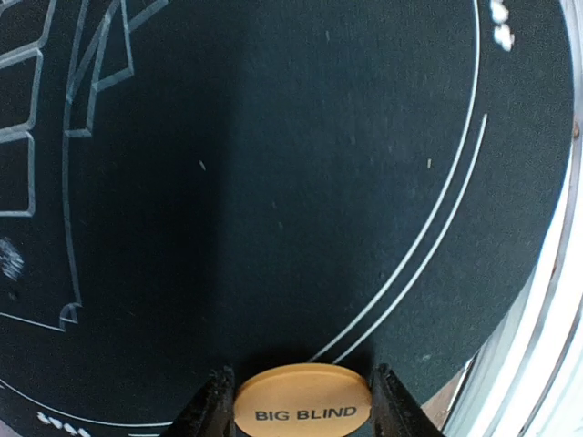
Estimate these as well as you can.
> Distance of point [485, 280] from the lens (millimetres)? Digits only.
97
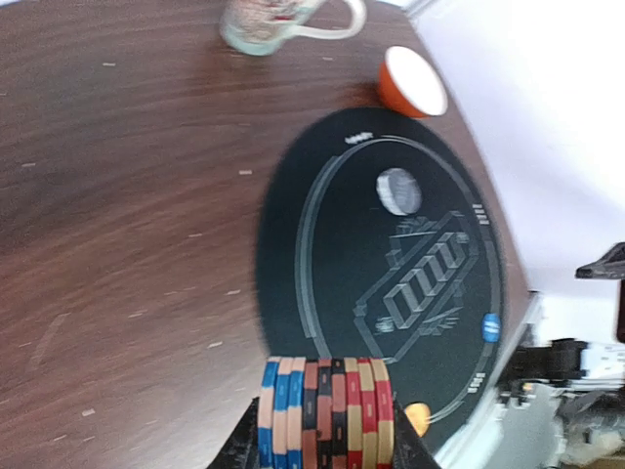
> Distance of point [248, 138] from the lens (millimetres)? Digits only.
309
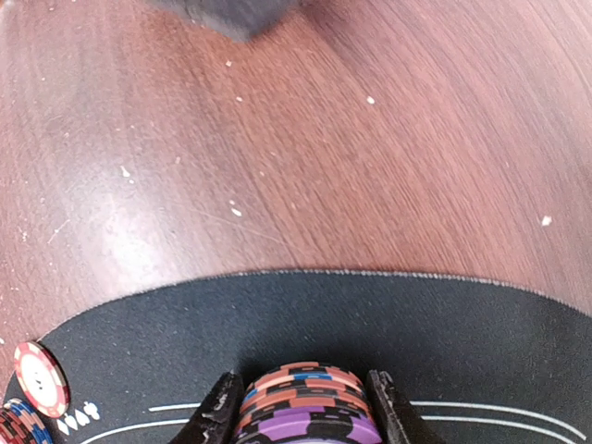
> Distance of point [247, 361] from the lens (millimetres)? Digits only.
97
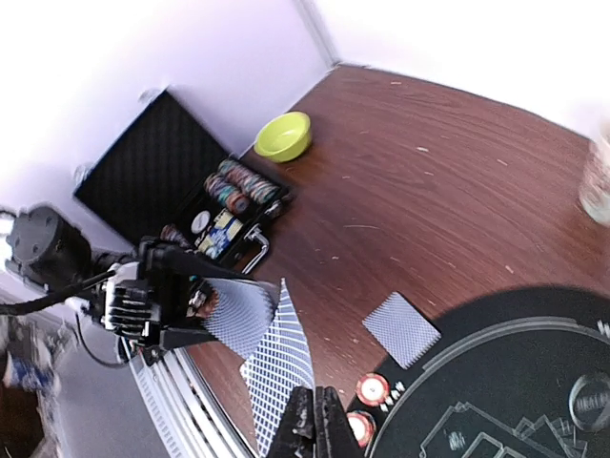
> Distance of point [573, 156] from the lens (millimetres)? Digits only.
383
